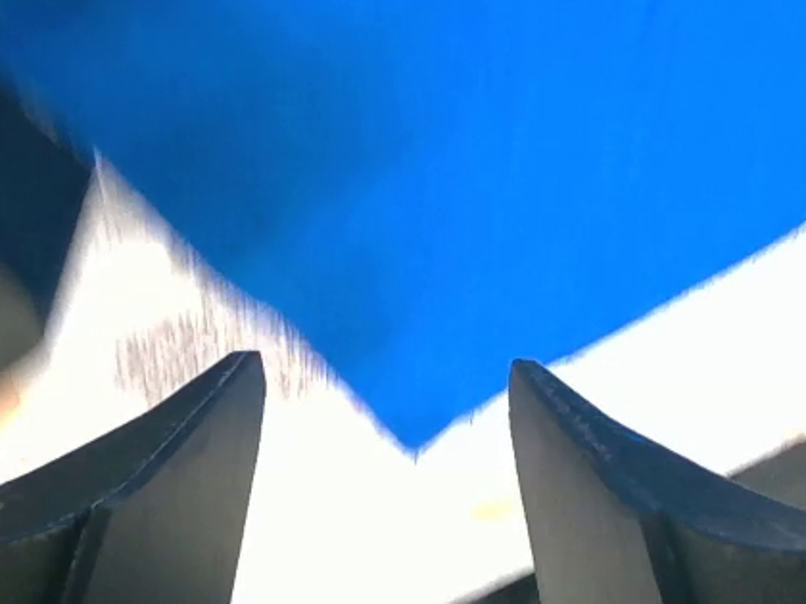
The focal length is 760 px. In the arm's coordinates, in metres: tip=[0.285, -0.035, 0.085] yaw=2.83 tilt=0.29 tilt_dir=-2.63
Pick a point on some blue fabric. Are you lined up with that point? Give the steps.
Blue fabric: at (471, 83)
Where the gripper would land: (334, 189)
Gap right in the image ≈ 0.036 m
Gap up in the image ≈ 0.027 m
Image right, in the arm's axes = (cos(yaw), sin(yaw)) = (cos(2.83), sin(2.83)) = (-0.952, 0.307)
Image up, in the arm's axes = (-sin(yaw), cos(yaw)) = (-0.307, -0.952)
Move = gap right × image right + gap up × image up = 0.036 × (-0.952, 0.307) + 0.027 × (-0.307, -0.952) = (-0.043, -0.015) m
Target = tip + move = (0.285, -0.035) + (-0.043, -0.015) = (0.242, -0.050) m
Distance to move = √((-0.043)² + (-0.015)²) = 0.046 m
Lined up (within 0.02 m)? 0.046 ≥ 0.02, so no
